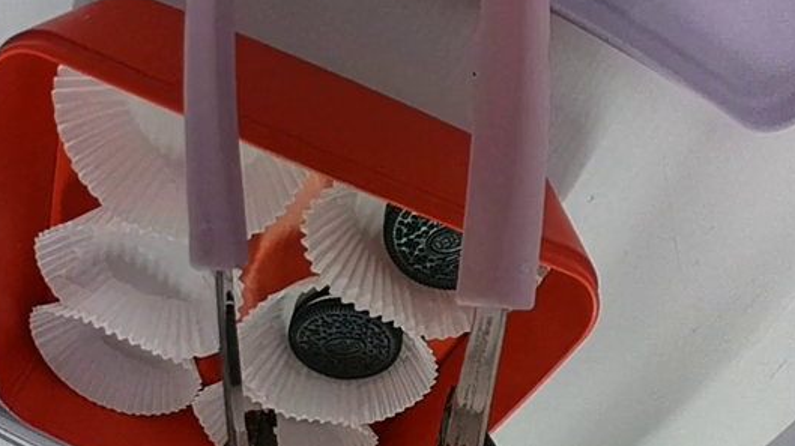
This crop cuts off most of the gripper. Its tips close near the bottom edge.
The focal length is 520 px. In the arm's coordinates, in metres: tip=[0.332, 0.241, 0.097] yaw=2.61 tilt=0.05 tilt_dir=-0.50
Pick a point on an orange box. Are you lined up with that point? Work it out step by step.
Orange box: at (362, 138)
Spot straight below the gripper: (365, 218)
Offset right in the image: about 0.000 m
Offset up in the image: about 0.038 m
Image right, in the arm's axes = (cos(yaw), sin(yaw)) = (cos(2.61), sin(2.61)) = (-0.862, 0.507)
Image up, in the arm's axes = (-sin(yaw), cos(yaw)) = (-0.507, -0.862)
Move = offset right * image right + offset up * image up = 0.000 * (-0.862, 0.507) + 0.038 * (-0.507, -0.862) = (-0.019, -0.033) m
Target = tip + move = (0.332, 0.241) + (-0.019, -0.033) = (0.313, 0.208) m
Length of the move = sqrt((-0.019)^2 + (-0.033)^2) = 0.038 m
Lined up (within 0.02 m)? 0.038 >= 0.02, so no
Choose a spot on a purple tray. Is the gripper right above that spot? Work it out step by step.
Purple tray: at (747, 21)
Spot straight below the gripper: (365, 218)
Offset right in the image: about 0.134 m
Offset up in the image: about 0.071 m
Image right, in the arm's axes = (cos(yaw), sin(yaw)) = (cos(2.61), sin(2.61)) = (-0.862, 0.507)
Image up, in the arm's axes = (-sin(yaw), cos(yaw)) = (-0.507, -0.862)
Move = offset right * image right + offset up * image up = 0.134 * (-0.862, 0.507) + 0.071 * (-0.507, -0.862) = (-0.152, 0.007) m
Target = tip + move = (0.332, 0.241) + (-0.152, 0.007) = (0.180, 0.248) m
Length of the move = sqrt((-0.152)^2 + 0.007^2) = 0.152 m
Lined up (within 0.02 m)? 0.152 >= 0.02, so no
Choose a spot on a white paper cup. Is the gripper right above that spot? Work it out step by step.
White paper cup: at (280, 382)
Spot straight below the gripper: (365, 218)
Offset right in the image: about -0.036 m
Offset up in the image: about -0.079 m
Image right, in the arm's axes = (cos(yaw), sin(yaw)) = (cos(2.61), sin(2.61)) = (-0.862, 0.507)
Image up, in the arm's axes = (-sin(yaw), cos(yaw)) = (-0.507, -0.862)
Move = offset right * image right + offset up * image up = -0.036 * (-0.862, 0.507) + (-0.079) * (-0.507, -0.862) = (0.071, 0.050) m
Target = tip + move = (0.332, 0.241) + (0.071, 0.050) = (0.403, 0.291) m
Length of the move = sqrt(0.071^2 + 0.050^2) = 0.087 m
Lined up (within 0.02 m)? 0.087 >= 0.02, so no
